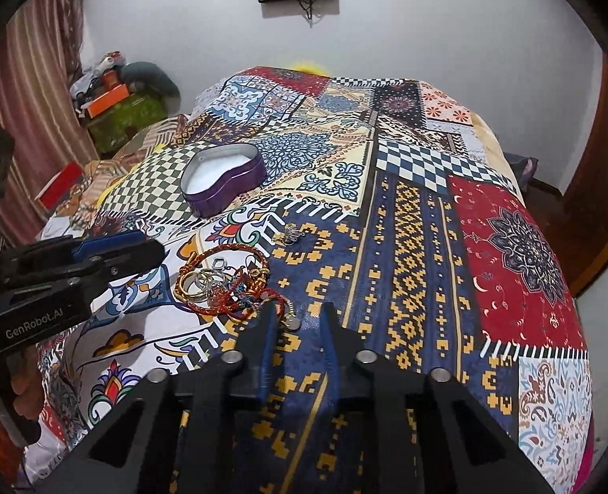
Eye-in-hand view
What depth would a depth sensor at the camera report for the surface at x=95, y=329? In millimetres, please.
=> Roughly 117 millimetres.
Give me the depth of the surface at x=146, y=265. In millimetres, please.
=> Roughly 125 millimetres.
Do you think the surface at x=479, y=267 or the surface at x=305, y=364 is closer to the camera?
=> The surface at x=305, y=364.
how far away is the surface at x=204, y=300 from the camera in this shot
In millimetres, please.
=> Roughly 140 millimetres.
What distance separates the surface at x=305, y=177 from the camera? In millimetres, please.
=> Roughly 217 millimetres.
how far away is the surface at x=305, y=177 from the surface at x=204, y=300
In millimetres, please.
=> Roughly 138 millimetres.
